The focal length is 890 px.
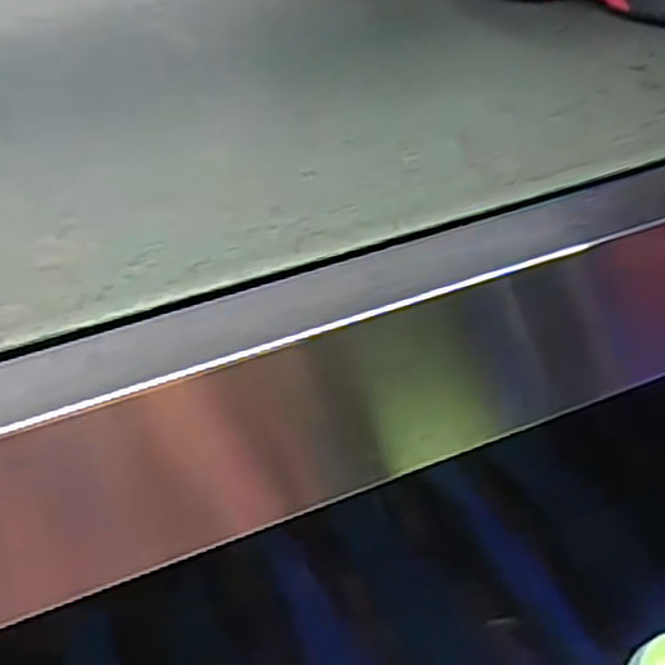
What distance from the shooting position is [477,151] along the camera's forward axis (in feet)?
1.566

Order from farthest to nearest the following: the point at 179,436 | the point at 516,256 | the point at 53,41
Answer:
the point at 179,436 > the point at 53,41 > the point at 516,256

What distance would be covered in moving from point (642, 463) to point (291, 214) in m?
0.588

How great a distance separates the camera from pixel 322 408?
845 millimetres

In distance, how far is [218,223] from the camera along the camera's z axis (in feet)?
1.403

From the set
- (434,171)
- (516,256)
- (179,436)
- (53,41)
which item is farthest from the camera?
(179,436)

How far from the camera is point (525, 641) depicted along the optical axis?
78.7 cm

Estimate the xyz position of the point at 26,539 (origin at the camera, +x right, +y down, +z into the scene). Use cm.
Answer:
(-23.7, 16.0, 68.9)

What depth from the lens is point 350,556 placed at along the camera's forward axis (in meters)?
0.858

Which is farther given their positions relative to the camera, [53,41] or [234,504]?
[234,504]

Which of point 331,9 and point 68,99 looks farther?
point 331,9

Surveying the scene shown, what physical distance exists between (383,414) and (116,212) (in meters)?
0.456

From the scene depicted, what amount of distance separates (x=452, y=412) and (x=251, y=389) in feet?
0.623

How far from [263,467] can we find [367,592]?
0.157 metres

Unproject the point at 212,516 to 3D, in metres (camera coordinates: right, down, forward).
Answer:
(-0.107, 0.164, 0.793)

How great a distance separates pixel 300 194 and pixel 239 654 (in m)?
0.517

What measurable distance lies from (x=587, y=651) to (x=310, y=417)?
1.034 ft

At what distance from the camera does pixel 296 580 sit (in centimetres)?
83.2

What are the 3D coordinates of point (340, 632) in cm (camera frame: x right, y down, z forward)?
(0.7, 27.2, 81.0)

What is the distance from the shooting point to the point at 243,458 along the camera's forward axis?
0.813 meters

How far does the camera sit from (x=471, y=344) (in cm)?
83.0

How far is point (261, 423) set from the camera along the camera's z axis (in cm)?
82.6

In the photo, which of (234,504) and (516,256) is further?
(234,504)
